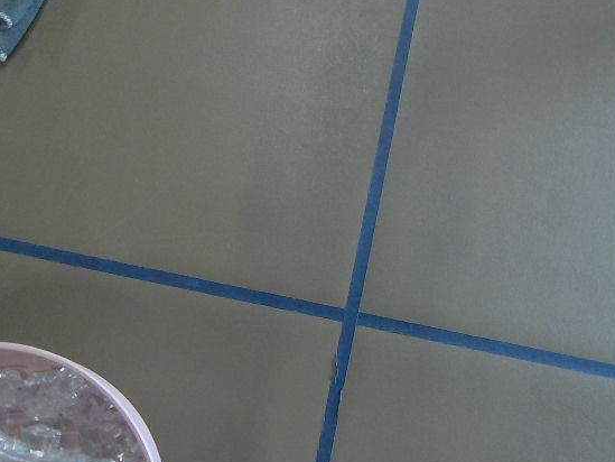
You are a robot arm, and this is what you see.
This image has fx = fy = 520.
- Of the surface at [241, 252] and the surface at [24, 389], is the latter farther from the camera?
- no
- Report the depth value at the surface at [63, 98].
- 416 millimetres
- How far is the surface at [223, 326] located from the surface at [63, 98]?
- 224 millimetres
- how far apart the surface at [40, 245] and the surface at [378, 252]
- 257 millimetres
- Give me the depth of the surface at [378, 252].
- 396 millimetres
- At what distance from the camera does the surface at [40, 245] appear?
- 392 millimetres
